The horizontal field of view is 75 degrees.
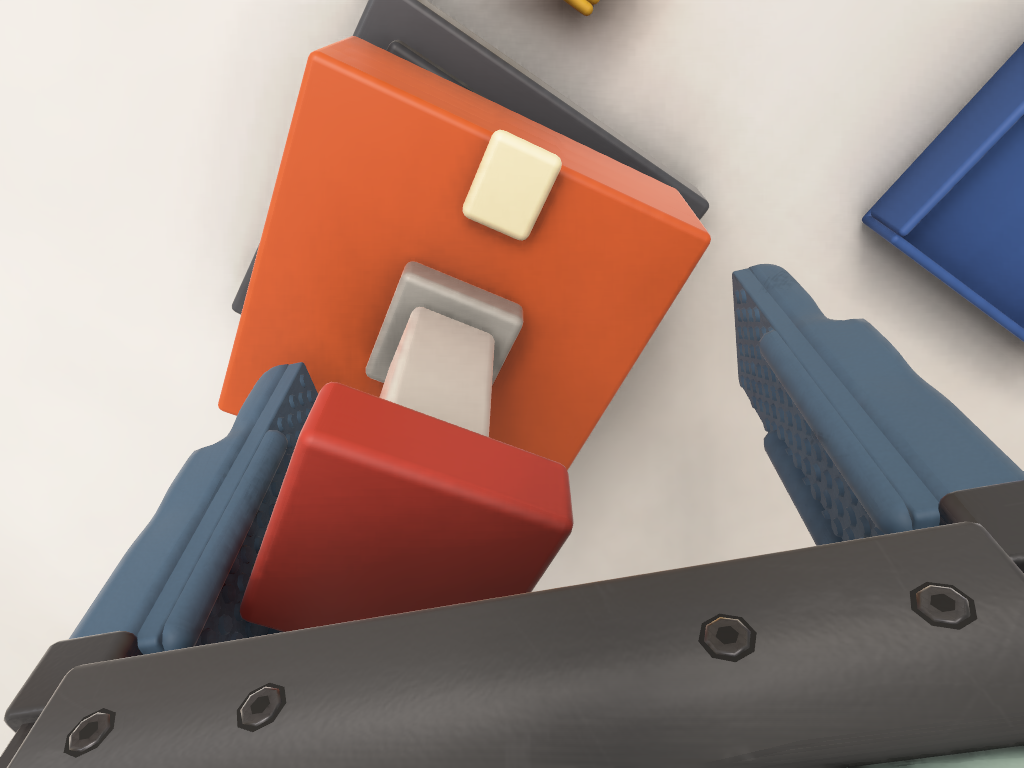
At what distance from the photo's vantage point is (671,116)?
20.3 centimetres

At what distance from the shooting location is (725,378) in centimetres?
25.1

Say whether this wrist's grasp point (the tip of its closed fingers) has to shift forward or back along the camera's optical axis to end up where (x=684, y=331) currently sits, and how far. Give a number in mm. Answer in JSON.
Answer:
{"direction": "forward", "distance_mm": 87}

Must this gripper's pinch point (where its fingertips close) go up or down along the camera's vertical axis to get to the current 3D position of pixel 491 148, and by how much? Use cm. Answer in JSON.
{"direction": "up", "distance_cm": 4.6}

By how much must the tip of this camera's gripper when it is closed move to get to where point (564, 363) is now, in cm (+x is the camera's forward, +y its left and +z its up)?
(1.8, -1.1, 0.2)

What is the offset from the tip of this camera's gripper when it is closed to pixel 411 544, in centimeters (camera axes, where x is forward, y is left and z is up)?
(-5.8, 1.7, -2.6)

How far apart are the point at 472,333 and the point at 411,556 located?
65 millimetres

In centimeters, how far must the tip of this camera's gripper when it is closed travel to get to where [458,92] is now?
7.1

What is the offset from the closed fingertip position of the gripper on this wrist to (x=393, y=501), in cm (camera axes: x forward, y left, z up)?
(-6.2, 1.9, -1.9)

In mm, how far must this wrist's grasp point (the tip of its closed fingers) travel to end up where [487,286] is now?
23

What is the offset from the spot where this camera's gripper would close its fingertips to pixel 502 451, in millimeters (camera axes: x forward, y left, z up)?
(-53, 4, -13)

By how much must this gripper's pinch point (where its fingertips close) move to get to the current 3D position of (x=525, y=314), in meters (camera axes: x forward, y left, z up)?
(0.011, -0.001, 0.014)

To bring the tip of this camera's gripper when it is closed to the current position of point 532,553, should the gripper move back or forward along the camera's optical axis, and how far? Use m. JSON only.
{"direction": "back", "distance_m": 0.057}

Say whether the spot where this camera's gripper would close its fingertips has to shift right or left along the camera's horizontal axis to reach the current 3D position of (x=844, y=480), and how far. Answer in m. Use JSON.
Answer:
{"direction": "right", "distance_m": 0.046}

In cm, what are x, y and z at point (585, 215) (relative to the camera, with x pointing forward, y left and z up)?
(15.2, -1.7, 3.8)

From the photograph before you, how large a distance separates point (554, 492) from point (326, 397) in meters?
0.035

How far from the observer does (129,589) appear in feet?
0.316

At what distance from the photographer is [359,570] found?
0.098m

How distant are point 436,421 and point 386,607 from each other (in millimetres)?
30

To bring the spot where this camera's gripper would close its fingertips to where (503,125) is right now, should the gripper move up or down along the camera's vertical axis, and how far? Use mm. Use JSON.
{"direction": "up", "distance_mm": 56}
